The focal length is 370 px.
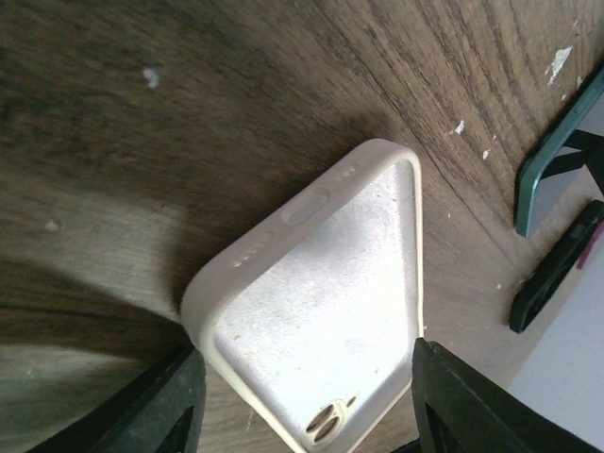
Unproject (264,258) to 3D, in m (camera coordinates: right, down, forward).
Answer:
(-0.009, 0.006, 0.080)

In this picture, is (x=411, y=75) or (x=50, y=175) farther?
(x=411, y=75)

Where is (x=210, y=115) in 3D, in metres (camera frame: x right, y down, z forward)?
(-0.018, -0.022, 0.071)

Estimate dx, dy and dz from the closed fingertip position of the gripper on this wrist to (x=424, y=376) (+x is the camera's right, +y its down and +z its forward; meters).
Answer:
(0.027, -0.001, -0.009)

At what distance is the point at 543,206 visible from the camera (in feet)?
0.731

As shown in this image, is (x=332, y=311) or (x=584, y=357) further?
(x=584, y=357)

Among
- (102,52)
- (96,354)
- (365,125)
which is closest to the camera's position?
(102,52)

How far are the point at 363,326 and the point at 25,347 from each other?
0.331ft

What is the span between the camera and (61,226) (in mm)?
62

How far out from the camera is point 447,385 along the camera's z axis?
0.072m

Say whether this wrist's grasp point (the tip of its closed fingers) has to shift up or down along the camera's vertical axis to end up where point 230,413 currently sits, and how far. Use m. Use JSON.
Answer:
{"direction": "down", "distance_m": 0.026}

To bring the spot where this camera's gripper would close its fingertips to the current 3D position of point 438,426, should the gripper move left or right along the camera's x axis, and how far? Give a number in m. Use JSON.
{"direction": "right", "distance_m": 0.028}

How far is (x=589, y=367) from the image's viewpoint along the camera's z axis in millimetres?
636

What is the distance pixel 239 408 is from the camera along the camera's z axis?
122mm

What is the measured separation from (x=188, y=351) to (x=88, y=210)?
40 mm

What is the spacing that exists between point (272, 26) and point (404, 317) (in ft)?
0.412

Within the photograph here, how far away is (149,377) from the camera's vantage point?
0.072m

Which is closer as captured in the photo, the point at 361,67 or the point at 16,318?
the point at 16,318

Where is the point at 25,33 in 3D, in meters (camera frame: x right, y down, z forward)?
(-0.037, -0.026, 0.049)

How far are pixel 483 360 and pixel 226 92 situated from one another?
39.8 centimetres

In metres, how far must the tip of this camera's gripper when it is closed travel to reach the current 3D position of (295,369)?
0.024

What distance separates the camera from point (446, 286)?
0.203 m

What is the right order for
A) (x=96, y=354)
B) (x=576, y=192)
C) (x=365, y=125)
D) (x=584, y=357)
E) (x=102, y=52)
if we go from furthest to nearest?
(x=584, y=357) > (x=576, y=192) > (x=365, y=125) > (x=96, y=354) > (x=102, y=52)

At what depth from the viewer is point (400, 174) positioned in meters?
0.105

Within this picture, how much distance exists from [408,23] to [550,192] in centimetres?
17.9

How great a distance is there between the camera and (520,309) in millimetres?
338

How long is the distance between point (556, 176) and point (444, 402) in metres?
0.190
